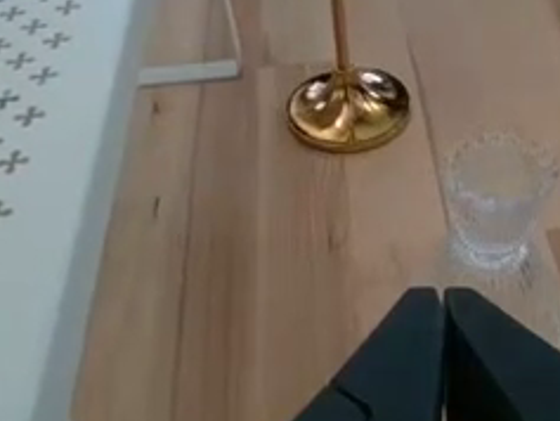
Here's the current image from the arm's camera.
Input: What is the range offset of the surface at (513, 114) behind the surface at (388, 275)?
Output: 6.1cm behind.
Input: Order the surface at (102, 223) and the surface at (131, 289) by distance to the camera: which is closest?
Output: The surface at (102, 223) sits closer.
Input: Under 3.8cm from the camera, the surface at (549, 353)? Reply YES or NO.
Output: NO
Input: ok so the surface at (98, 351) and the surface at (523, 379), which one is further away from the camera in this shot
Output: It would be the surface at (98, 351).
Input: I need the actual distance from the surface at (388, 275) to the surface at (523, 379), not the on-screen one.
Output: I get 27.3cm.
